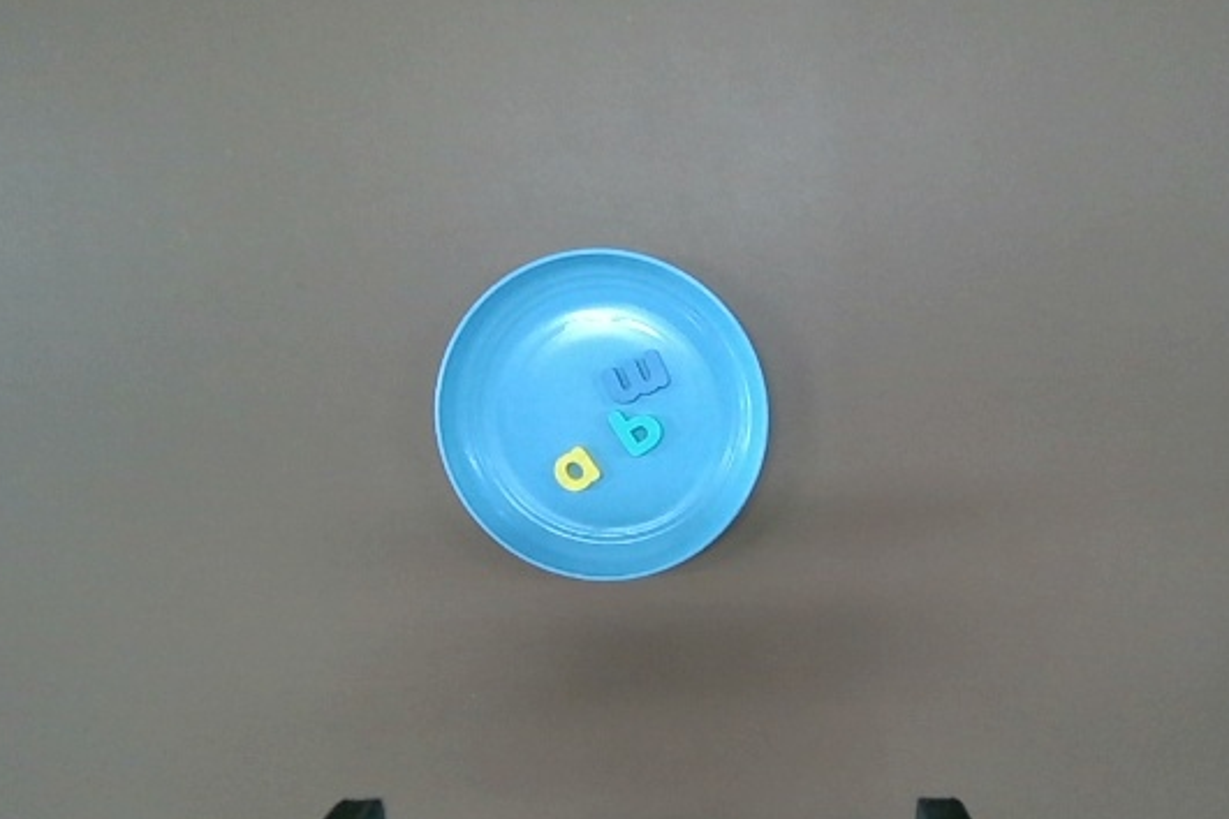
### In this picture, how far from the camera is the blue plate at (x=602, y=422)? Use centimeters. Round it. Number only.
55

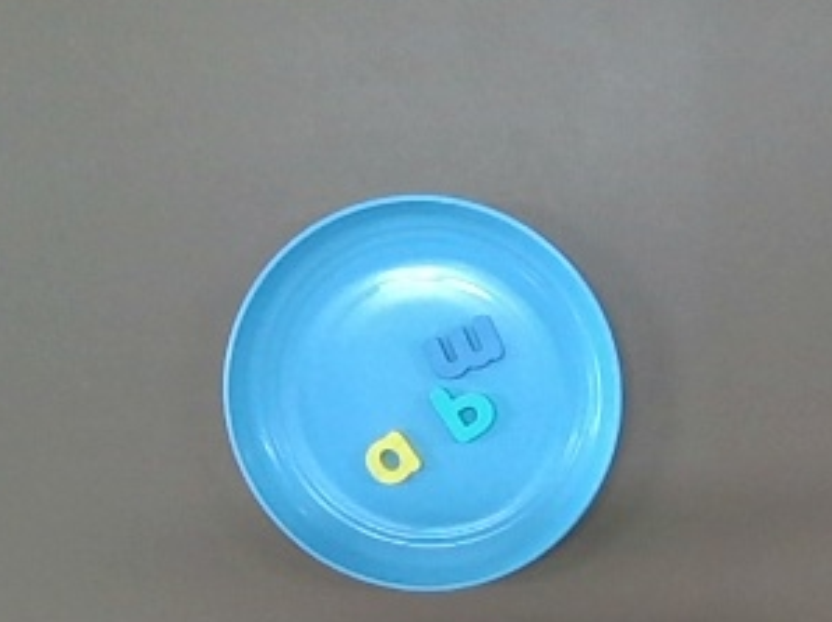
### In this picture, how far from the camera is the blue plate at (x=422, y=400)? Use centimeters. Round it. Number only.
55

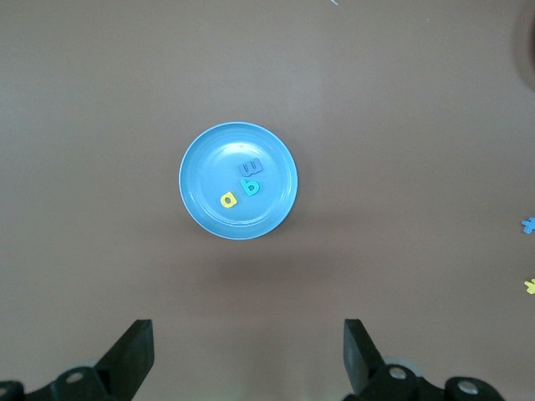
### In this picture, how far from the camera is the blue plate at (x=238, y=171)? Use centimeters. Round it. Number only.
55

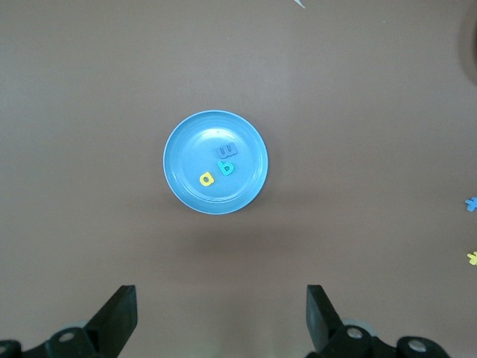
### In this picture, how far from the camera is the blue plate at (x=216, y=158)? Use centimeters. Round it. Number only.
56

